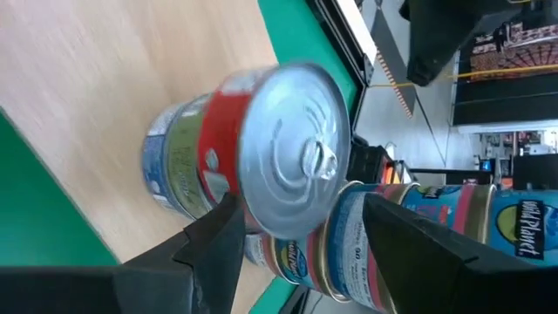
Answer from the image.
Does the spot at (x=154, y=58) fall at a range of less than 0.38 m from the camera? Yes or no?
Yes.
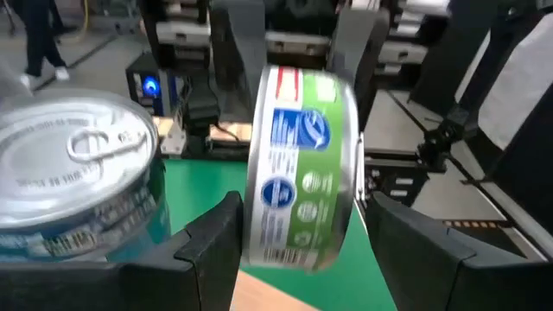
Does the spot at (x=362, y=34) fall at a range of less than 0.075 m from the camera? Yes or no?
No.
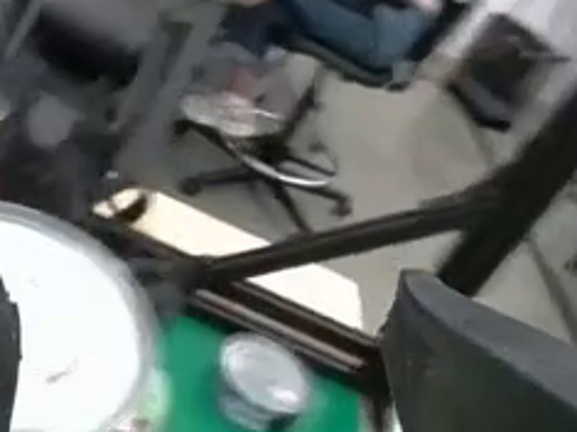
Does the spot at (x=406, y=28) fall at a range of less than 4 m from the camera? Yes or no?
Yes.
